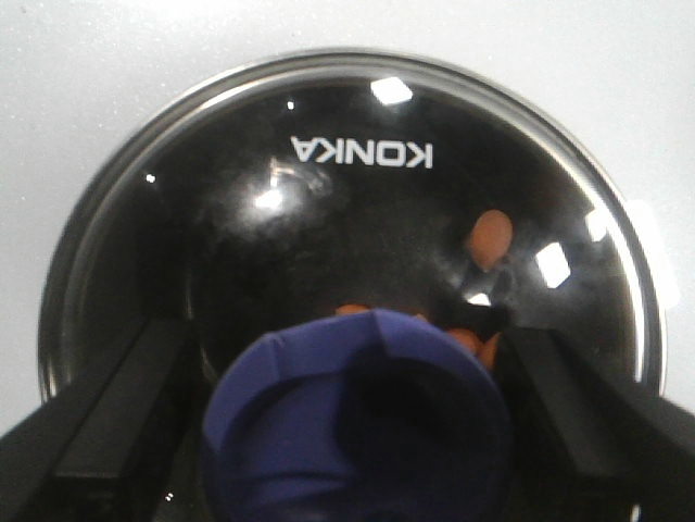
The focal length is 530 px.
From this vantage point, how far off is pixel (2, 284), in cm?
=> 24.5
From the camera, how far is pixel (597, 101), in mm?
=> 231
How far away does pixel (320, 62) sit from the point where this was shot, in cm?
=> 15.0
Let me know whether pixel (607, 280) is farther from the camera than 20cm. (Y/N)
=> N
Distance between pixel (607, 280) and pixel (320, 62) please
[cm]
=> 10.1
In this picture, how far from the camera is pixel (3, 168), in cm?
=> 23.8
